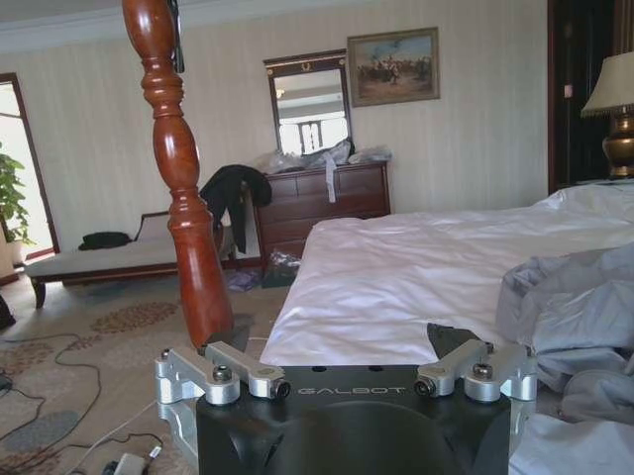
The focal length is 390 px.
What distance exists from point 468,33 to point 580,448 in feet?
12.985

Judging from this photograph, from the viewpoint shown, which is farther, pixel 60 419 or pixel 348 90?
pixel 348 90

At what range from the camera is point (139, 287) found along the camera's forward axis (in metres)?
3.582

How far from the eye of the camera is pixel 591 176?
11.055ft

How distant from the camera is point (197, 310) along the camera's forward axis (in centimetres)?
78.2

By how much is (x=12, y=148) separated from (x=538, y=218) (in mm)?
5804

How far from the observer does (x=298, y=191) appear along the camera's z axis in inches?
130.42

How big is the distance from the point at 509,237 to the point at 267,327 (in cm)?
155.2

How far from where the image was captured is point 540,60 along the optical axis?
11.455 ft

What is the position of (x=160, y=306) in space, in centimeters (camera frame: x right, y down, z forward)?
(-121.1, 48.9, 298.5)

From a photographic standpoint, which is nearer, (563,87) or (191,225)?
(191,225)

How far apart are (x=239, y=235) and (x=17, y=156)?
375.7 cm

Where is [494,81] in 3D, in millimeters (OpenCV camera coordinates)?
(1609, -1474, 3545)

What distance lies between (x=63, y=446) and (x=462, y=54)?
392.4 centimetres

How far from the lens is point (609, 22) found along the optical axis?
310.6cm

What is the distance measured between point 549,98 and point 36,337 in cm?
453.1

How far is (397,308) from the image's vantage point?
2.402 feet

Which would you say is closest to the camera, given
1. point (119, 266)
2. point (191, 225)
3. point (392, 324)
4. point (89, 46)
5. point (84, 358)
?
point (392, 324)

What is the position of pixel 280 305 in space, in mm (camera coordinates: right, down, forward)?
(-263, 435, 2710)

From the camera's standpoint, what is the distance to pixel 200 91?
365.2 cm

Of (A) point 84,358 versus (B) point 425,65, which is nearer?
(A) point 84,358

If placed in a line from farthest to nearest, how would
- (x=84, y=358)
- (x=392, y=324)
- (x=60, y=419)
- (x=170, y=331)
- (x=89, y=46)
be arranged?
1. (x=89, y=46)
2. (x=170, y=331)
3. (x=84, y=358)
4. (x=60, y=419)
5. (x=392, y=324)

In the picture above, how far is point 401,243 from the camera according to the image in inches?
49.74
